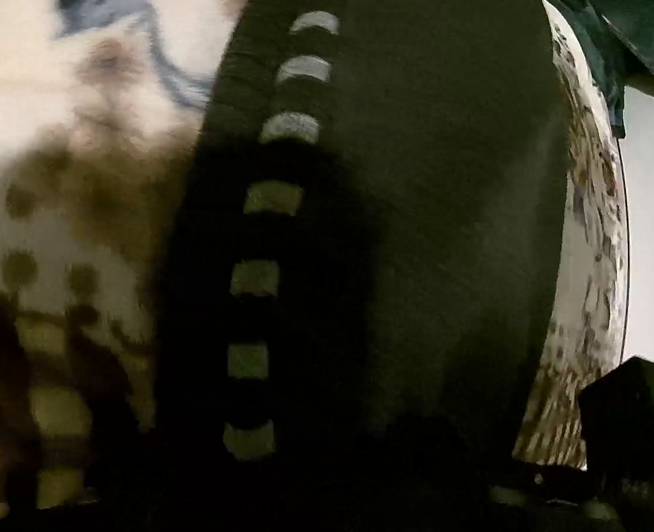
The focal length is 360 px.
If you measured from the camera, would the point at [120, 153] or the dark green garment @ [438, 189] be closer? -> The point at [120, 153]
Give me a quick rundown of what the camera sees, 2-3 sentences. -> A dark greenish-grey piece of fabric with a row of pale patches down one side fills the middle of the view. Patterned, light-coloured material shows on both sides of it, with brown and some blue on the left. The lower part of the image is very dark, and there's a dark cloth-like item at the top right near a pale background.
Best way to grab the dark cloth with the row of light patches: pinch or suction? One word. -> Pinch
